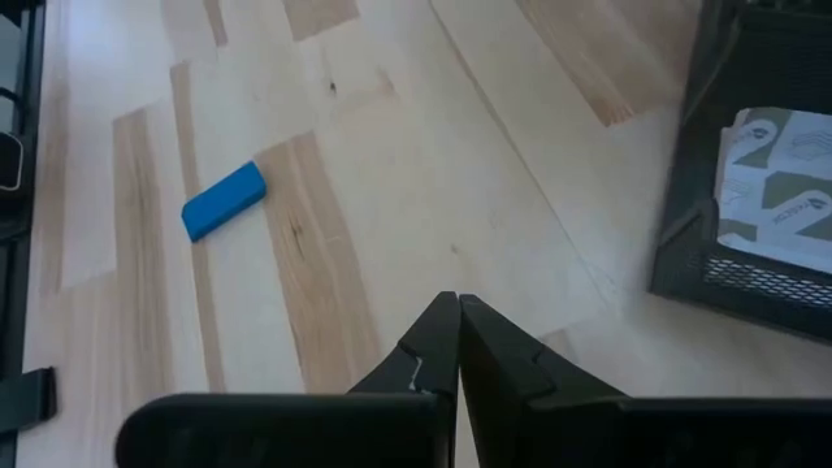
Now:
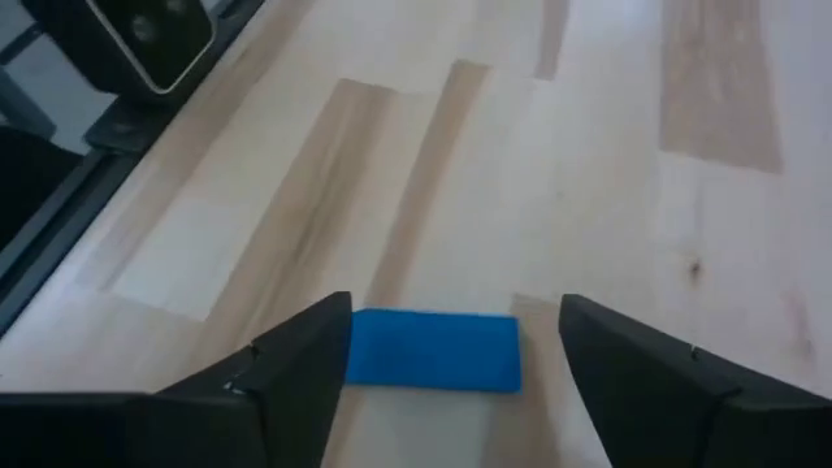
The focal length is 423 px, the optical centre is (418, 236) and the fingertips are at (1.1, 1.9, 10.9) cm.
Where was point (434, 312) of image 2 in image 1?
[215, 182]
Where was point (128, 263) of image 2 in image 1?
[60, 273]
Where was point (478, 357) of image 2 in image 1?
[244, 188]
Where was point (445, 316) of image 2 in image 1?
[220, 181]
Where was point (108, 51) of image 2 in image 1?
out of view
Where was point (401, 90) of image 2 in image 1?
[149, 102]
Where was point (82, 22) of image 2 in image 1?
out of view
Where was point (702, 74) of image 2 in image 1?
out of view
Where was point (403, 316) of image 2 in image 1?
[204, 194]
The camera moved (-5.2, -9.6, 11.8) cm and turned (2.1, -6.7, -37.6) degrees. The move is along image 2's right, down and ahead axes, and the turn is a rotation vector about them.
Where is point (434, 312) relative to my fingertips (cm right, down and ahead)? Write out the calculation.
In image 1: (215, 182)
Lens distortion: small
Without the rotation = (215, 182) rotated by (-2.1, 6.7, 37.6) degrees = (336, 107)
Parallax in y = 107 − 312 = -205 px
Pixels from centre = 107 − 236 = -129 px
Depth = (focal length × move down − pixels from centre × move ahead) / parallax = (423 × (-9.6) − (-129) × 11.8) / (-205) = (-4060.8 − (-1522.2)) / (-205) = -2538.6 / (-205) = 12.4 cm
Right of the camera = (x − centre x) × depth / focal length = (434 − 418) × 12.4 / 423 = 0.5 cm
Down from the camera = (y − centre y) × depth / focal length = (312 − 236) × 12.4 / 423 = 2.2 cm
From the fingertips = (right, down, depth) − fingertips = (0.5, 2.2, 12.4) − (1.1, 1.9, 10.9) = (-0.6, 0.3, 1.5) cm
Would closing now pinch that exact spot? maybe
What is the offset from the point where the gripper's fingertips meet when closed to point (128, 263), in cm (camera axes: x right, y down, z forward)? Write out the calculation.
In image 1: (60, 273)
Lens distortion: small
Without the rotation = (60, 273) rotated by (-2.1, 6.7, 37.6) degrees = (178, 92)
Parallax in y = 92 − 263 = -171 px
Pixels from centre = 92 − 236 = -144 px
Depth = (focal length × move down − pixels from centre × move ahead) / parallax = (423 × (-9.6) − (-144) × 11.8) / (-171) = (-4060.8 − (-1699.2)) / (-171) = -2361.6 / (-171) = 13.8 cm
Right of the camera = (x − centre x) × depth / focal length = (128 − 418) × 13.8 / 423 = -9.5 cm
Down from the camera = (y − centre y) × depth / focal length = (263 − 236) × 13.8 / 423 = 0.9 cm
From the fingertips = (right, down, depth) − fingertips = (-9.5, 0.9, 13.8) − (1.1, 1.9, 10.9) = (-10.6, -1.0, 2.9) cm
Would closing now pinch that exact spot? no
